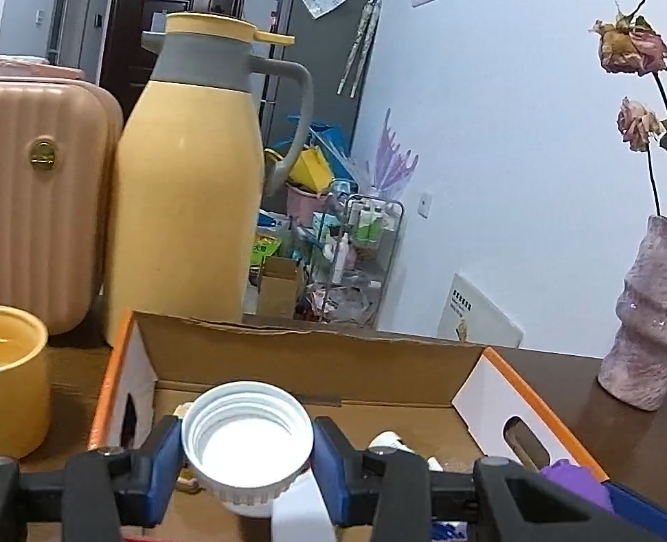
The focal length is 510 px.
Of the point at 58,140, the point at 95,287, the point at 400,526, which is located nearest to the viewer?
the point at 400,526

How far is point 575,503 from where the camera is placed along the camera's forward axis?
0.08 m

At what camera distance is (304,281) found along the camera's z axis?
240.4 cm

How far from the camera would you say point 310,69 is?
285.9 cm

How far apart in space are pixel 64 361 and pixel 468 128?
1.56 meters

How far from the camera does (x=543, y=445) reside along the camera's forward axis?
1.215ft

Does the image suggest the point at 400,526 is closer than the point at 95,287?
Yes

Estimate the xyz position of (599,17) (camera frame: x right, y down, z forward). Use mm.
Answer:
(672, -615, 1024)

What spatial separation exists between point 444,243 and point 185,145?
4.770ft

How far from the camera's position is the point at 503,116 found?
57.73 inches

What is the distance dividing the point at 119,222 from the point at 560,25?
127.4 cm

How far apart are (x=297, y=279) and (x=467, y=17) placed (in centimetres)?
129.9

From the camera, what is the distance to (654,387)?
0.58m

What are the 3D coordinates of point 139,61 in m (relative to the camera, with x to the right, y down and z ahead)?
(-1.679, -1.926, 4.125)

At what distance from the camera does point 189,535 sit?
27.1 centimetres

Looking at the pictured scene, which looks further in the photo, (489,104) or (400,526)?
(489,104)

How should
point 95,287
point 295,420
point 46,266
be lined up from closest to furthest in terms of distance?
point 295,420
point 46,266
point 95,287

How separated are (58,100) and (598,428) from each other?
0.64 m

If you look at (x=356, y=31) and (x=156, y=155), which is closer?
(x=156, y=155)

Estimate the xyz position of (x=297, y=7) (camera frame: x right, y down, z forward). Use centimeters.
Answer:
(-15.6, -153.9, 271.7)

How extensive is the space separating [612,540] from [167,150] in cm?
40.4

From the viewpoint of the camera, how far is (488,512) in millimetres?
84

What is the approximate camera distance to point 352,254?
2.14m
